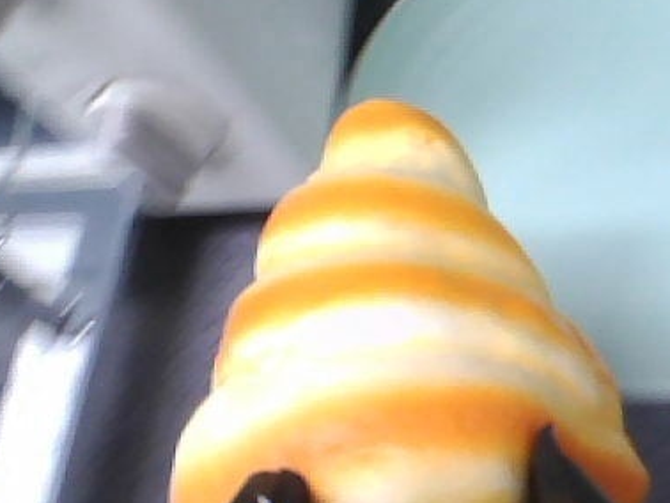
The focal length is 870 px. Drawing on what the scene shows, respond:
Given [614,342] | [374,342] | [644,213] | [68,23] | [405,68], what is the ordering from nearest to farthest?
[374,342], [68,23], [614,342], [644,213], [405,68]

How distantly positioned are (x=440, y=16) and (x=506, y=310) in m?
0.222

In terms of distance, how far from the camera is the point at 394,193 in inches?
4.97

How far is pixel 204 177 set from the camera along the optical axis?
0.943 feet

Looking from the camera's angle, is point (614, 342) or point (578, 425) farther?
point (614, 342)

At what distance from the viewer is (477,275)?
0.120 meters

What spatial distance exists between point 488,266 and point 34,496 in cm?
19.2

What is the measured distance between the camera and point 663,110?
0.287 meters

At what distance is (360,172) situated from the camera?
0.432 feet

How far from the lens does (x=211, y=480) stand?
11.0cm

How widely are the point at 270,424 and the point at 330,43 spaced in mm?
216

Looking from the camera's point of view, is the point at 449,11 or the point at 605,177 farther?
the point at 449,11

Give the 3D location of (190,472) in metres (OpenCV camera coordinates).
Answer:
(-0.019, 0.029, 0.114)

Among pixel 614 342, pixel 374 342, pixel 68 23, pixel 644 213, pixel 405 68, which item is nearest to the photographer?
pixel 374 342

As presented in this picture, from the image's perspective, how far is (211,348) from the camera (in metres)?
0.314

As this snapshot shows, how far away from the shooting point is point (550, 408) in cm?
11.2

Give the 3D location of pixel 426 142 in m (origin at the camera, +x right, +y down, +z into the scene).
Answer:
(0.015, -0.018, 0.142)

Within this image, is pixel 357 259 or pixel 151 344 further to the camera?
pixel 151 344

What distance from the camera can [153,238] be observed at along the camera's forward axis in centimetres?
34.8

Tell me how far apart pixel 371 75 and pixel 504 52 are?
5.1 centimetres

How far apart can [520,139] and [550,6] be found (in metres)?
0.055

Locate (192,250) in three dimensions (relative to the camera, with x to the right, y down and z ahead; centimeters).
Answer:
(-5.4, 0.0, 33.8)

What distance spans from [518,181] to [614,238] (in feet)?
0.130
